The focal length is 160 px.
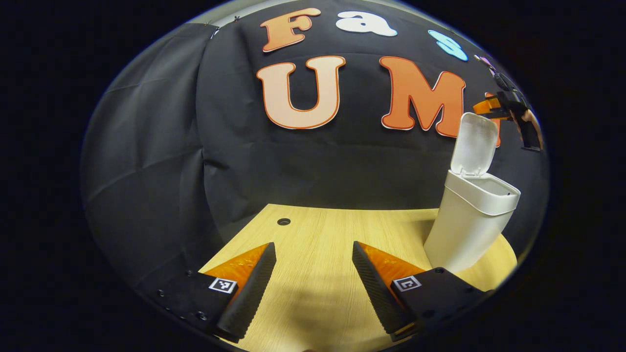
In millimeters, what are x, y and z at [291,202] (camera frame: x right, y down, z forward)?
(-88, 111, 654)

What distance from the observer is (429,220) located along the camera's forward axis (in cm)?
51.3

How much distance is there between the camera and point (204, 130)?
425 mm

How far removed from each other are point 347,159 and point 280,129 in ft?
0.853

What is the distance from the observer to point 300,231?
1.772ft

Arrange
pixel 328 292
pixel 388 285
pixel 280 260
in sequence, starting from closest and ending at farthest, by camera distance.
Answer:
1. pixel 388 285
2. pixel 328 292
3. pixel 280 260

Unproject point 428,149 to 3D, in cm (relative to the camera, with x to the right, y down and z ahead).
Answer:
(42.8, -12.7, 45.2)

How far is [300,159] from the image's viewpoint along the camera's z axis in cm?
55.2

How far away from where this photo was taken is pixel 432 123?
15.60 inches

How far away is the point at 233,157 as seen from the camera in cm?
51.9

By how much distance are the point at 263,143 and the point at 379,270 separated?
0.554 m

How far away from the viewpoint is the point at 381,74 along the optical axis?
360 mm

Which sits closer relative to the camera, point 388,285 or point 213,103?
point 388,285

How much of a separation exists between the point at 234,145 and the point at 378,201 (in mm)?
609

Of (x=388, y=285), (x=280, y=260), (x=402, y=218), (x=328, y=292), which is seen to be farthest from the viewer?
(x=402, y=218)

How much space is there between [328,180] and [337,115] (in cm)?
26.4

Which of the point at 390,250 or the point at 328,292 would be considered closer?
the point at 328,292

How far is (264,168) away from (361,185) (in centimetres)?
37.5

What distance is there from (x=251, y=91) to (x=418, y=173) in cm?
72.2

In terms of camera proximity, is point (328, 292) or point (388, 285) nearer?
point (388, 285)

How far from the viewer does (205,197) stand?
1.563ft

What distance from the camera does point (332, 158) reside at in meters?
0.533

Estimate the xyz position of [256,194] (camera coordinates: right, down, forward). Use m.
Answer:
(-0.239, 0.071, 0.631)
